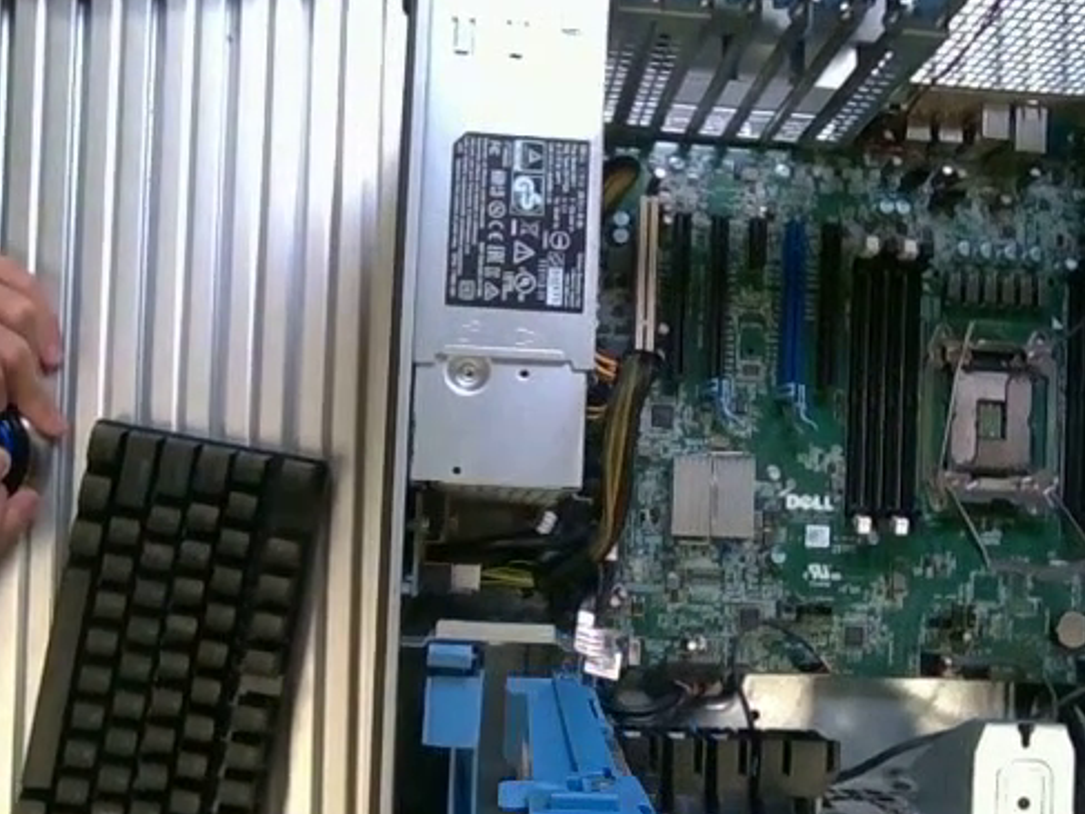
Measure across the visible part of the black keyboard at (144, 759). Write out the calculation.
Physical size ≈ 12.2 cm
Endpoints: (33, 738), (268, 784)
Apparent size = sqrt((268 - 33)^2 + (784 - 738)^2) = 239 px
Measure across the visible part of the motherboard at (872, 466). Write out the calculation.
Physical size ≈ 28.6 cm
Endpoints: (866, 675), (883, 157)
Apparent size = sqrt((883 - 866)^2 + (675 - 157)^2) = 518 px
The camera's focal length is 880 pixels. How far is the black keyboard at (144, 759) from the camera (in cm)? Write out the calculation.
Distance = focal length * physical size / apparent size = 880 * 12.2 / 239 = 44.9 cm
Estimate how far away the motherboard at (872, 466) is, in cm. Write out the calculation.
Distance = focal length * physical size / apparent size = 880 * 28.6 / 518 = 48.6 cm
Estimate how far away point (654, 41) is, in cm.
38.7
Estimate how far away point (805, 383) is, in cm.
47.6
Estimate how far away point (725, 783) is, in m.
0.397
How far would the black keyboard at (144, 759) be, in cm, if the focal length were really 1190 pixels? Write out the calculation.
Distance = focal length * physical size / apparent size = 1190 * 12.2 / 239 = 60.7 cm
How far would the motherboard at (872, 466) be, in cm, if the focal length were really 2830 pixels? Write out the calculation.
Distance = focal length * physical size / apparent size = 2830 * 28.6 / 518 = 156.3 cm
